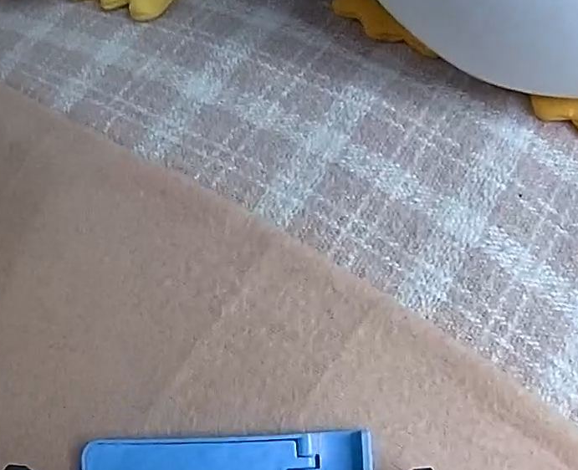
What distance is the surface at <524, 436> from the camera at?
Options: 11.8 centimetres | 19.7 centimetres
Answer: 11.8 centimetres
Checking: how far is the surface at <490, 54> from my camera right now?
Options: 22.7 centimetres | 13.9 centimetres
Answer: 13.9 centimetres
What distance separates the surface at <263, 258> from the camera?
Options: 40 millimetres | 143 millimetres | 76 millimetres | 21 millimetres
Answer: 143 millimetres
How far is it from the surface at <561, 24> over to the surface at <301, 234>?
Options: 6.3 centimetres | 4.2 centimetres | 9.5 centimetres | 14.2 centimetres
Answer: 9.5 centimetres
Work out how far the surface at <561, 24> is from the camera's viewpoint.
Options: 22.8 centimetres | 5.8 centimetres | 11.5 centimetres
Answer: 11.5 centimetres
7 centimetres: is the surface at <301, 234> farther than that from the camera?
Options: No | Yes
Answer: Yes
